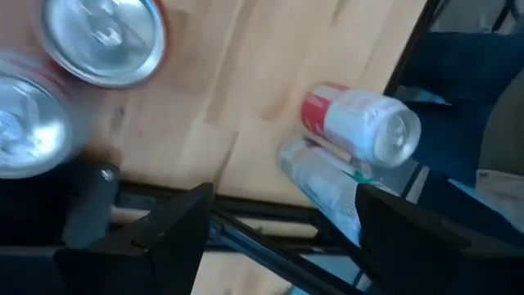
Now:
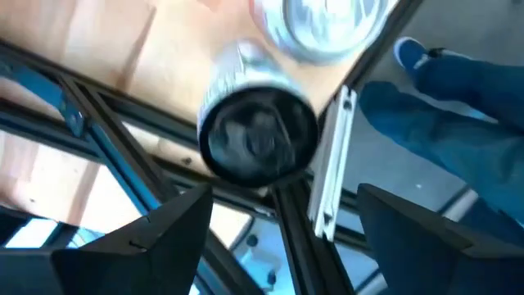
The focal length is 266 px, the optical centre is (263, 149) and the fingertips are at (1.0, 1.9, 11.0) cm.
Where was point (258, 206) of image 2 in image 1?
[314, 247]
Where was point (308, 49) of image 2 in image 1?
[383, 162]
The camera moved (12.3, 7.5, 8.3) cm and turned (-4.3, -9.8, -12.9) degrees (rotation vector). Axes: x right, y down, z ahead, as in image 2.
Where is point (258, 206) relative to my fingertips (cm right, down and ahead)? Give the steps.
In image 1: (314, 247)
Lens distortion: small
Without the rotation = (314, 247) rotated by (4.3, 9.8, 12.9) degrees = (339, 243)
Disparity in x = 339 − 258 = 81 px
Pixels from centre = 339 − 263 = 76 px
Depth = (focal length × move right − pixels from centre × move ahead) / disparity = (266 × 12.3 − 76 × 8.3) / 81 = (3271.8 − 630.8) / 81 = 2641 / 81 = 32.6 cm
Right of the camera = (x − centre x) × depth / focal length = (258 − 263) × 32.6 / 266 = -0.6 cm
Down from the camera = (y − centre y) × depth / focal length = (206 − 149) × 32.6 / 266 = 7.0 cm
From the fingertips = (right, down, depth) − fingertips = (-0.6, 7.0, 32.6) − (1.0, 1.9, 11.0) = (-1.6, 5.1, 21.6) cm
Between the fingers? no
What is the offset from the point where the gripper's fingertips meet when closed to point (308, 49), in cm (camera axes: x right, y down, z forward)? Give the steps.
In image 1: (383, 162)
Lens distortion: small
Without the rotation = (383, 162) rotated by (4.3, 9.8, 12.9) degrees = (437, 177)
Disparity in x = 437 − 308 = 129 px
Pixels from centre = 437 − 263 = 174 px
Depth = (focal length × move right − pixels from centre × move ahead) / disparity = (266 × 12.3 − 174 × 8.3) / 129 = (3271.8 − 1444.2) / 129 = 1827.6 / 129 = 14.2 cm
Right of the camera = (x − centre x) × depth / focal length = (308 − 263) × 14.2 / 266 = 2.4 cm
Down from the camera = (y − centre y) × depth / focal length = (49 − 149) × 14.2 / 266 = -5.3 cm
From the fingertips = (right, down, depth) − fingertips = (2.4, -5.3, 14.2) − (1.0, 1.9, 11.0) = (1.4, -7.2, 3.2) cm
Between the fingers? no
